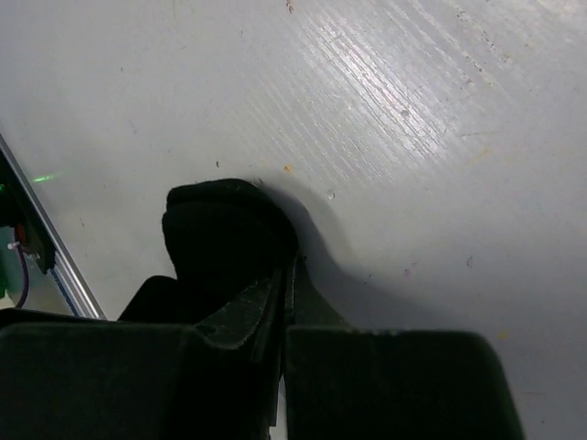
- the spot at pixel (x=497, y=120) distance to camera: 8.7 cm
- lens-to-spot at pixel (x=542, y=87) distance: 7.9 cm
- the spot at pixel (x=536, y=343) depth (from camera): 9.7 cm
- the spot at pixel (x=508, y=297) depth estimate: 9.8 cm
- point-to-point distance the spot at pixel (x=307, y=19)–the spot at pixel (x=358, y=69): 2.4 cm
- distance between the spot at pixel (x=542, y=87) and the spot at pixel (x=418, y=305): 7.1 cm
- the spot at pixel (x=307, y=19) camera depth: 11.2 cm
